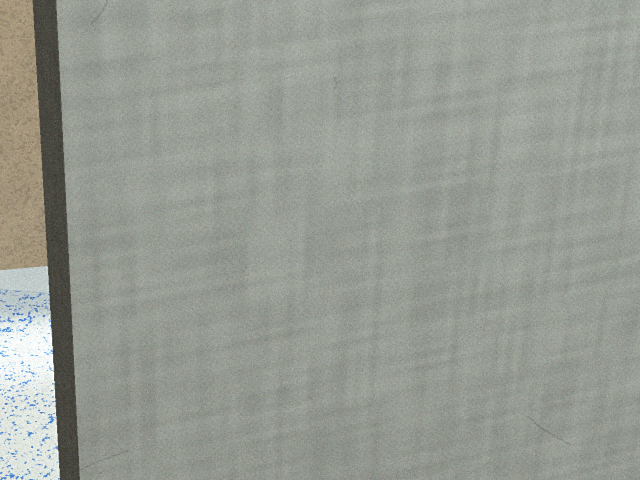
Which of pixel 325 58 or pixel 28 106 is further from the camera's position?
pixel 28 106

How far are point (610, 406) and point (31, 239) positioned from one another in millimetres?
423

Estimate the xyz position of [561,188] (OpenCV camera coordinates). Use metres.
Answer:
(0.055, -0.012, 0.392)

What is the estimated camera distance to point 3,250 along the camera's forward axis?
0.800m

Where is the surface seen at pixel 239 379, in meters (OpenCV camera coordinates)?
(-0.018, 0.031, 0.384)

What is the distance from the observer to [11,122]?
0.767m

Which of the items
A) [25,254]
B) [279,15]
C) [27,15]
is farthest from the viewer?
[25,254]

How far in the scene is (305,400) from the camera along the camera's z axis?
1.293 ft

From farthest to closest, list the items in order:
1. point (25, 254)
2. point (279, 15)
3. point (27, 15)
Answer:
point (25, 254) > point (27, 15) > point (279, 15)

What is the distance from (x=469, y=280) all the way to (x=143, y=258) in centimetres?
8.0

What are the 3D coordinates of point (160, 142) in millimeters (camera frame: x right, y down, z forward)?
(-32, -20, 346)

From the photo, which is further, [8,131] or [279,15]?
[8,131]

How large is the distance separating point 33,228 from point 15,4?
112 millimetres

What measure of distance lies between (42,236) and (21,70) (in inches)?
3.36

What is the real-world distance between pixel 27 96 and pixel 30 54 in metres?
0.020

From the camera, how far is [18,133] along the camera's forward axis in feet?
2.529

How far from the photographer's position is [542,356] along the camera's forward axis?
1.365 feet

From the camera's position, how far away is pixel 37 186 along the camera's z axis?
30.96 inches

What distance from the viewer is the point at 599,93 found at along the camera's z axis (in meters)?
0.382

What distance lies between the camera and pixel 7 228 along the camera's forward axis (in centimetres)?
79.4

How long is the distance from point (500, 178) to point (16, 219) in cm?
44.7

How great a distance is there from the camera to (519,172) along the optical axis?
0.385 m
